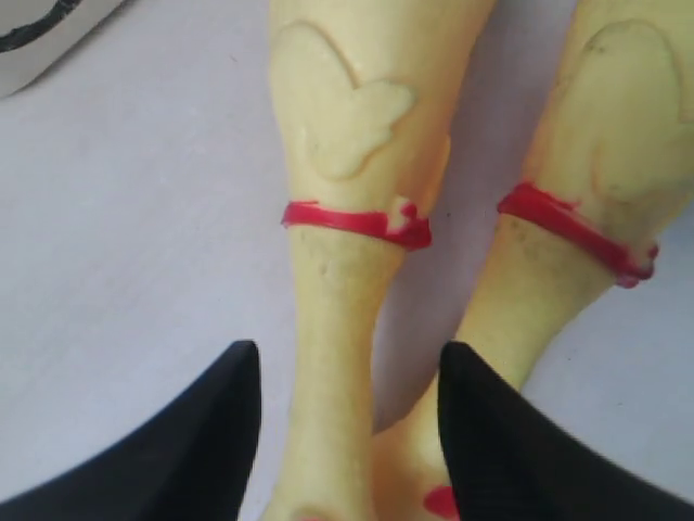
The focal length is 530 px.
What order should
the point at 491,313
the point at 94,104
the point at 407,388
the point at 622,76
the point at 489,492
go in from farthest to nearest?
the point at 94,104
the point at 407,388
the point at 491,313
the point at 622,76
the point at 489,492

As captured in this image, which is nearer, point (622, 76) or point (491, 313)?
point (622, 76)

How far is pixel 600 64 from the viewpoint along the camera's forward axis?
15.1 centimetres

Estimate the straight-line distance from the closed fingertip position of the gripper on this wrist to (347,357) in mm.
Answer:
40

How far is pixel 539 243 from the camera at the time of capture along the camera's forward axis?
0.163 meters

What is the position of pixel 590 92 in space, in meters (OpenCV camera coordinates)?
(0.069, -0.041, 0.152)

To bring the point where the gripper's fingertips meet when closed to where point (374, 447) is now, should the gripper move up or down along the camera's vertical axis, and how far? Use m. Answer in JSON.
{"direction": "down", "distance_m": 0.042}

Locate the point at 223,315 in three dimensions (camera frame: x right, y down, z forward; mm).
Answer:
(-51, 33, 225)

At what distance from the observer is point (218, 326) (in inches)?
8.86

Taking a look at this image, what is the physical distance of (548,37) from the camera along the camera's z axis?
0.749ft

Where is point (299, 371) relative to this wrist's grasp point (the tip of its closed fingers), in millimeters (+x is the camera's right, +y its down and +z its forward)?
(-16, 9, 43)

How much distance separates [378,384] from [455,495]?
0.112 m

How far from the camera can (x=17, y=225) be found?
0.239 m

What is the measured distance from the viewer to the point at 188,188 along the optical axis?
0.234m

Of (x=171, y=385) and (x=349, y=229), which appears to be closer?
(x=349, y=229)

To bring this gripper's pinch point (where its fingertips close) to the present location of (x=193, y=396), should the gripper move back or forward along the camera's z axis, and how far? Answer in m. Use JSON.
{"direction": "back", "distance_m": 0.029}

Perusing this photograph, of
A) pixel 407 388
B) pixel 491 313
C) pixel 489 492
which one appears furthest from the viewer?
pixel 407 388

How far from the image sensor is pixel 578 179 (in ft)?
0.499

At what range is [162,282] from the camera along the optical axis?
22.9 cm

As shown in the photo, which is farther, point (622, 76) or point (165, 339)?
point (165, 339)

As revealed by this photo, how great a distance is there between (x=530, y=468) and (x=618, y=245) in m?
0.101

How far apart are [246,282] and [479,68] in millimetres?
135

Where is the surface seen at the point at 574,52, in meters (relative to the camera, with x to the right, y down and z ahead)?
(0.072, -0.058, 0.169)

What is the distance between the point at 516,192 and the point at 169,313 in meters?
0.148

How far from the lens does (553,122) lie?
6.60 inches

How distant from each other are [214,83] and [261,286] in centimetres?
9.3
